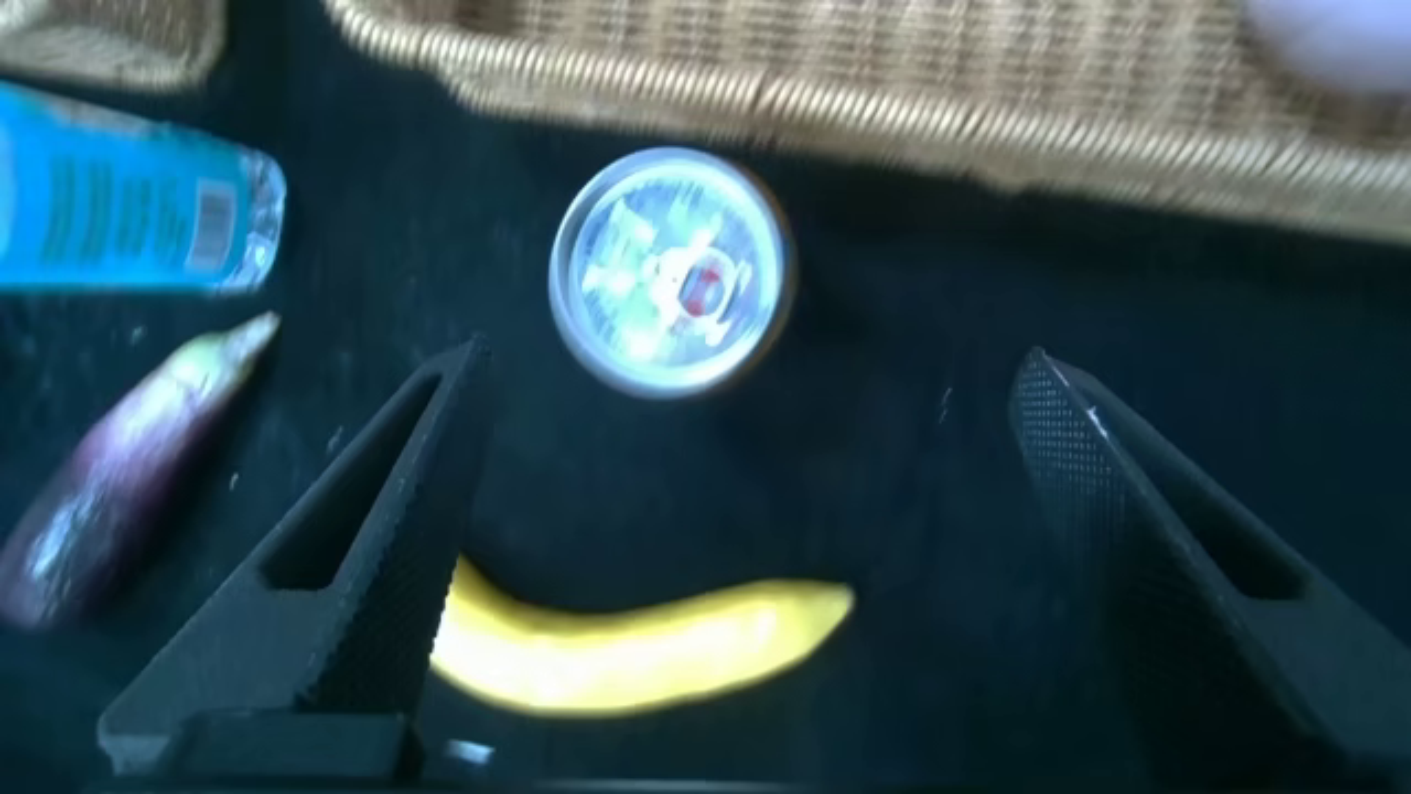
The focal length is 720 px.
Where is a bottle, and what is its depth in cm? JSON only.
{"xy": [139, 201], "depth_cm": 22.6}
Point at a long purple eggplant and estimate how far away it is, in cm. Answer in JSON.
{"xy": [80, 532], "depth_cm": 28.8}
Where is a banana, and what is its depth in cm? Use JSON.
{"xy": [541, 660], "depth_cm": 27.2}
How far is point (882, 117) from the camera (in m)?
0.188
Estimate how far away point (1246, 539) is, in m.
0.085
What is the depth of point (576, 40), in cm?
25.7
